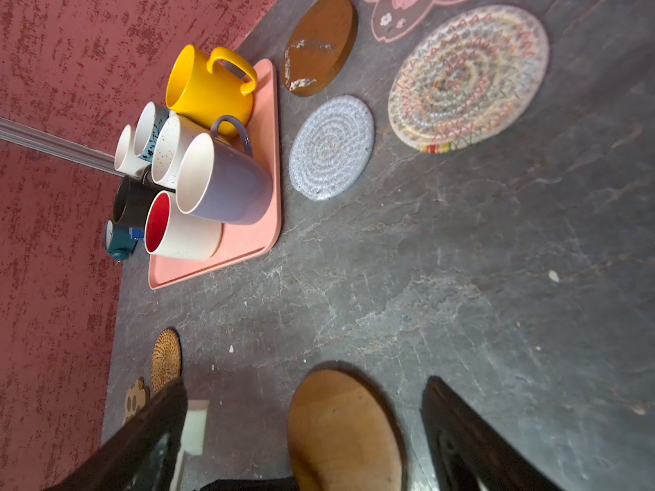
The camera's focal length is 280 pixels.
<question>Can you tell how far the paw-print near <135, 397> is from the camera? Roughly is fine.</question>
<answer>49 cm</answer>
<question>Depth estimate for the spot at pixel <33, 474>, please. Roughly is fine.</question>
<answer>53 cm</answer>
<question>I want to know how far the spot at pixel <358, 168> is from the camera. Roughly is fine.</question>
<answer>26 cm</answer>
<question>Verify: the spot at pixel <533, 189> has smaller depth from the camera than the spot at pixel <34, 133>. Return a boolean.</question>
<answer>true</answer>
<question>How far is the paw-print near <135, 397> from the spot at pixel <293, 71>? Roughly is fine.</question>
<answer>59 cm</answer>
<question>depth from camera for the spot at pixel <73, 267>
Roughly is fine.</question>
<answer>64 cm</answer>
<question>How much farther than the spot at pixel <293, 71> is the spot at pixel <13, 474> from the camera? Roughly is fine.</question>
<answer>17 cm</answer>
